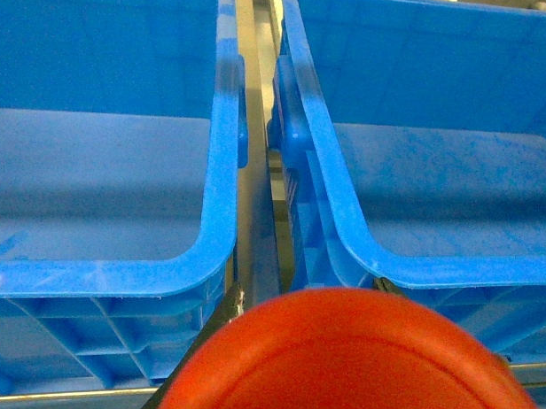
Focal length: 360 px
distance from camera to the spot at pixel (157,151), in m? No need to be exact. about 0.40 m
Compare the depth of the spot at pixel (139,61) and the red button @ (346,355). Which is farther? the spot at pixel (139,61)
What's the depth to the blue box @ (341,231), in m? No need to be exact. about 0.15 m
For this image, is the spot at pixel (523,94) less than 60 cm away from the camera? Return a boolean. true
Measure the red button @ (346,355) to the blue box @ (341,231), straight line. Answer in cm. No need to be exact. about 10 cm
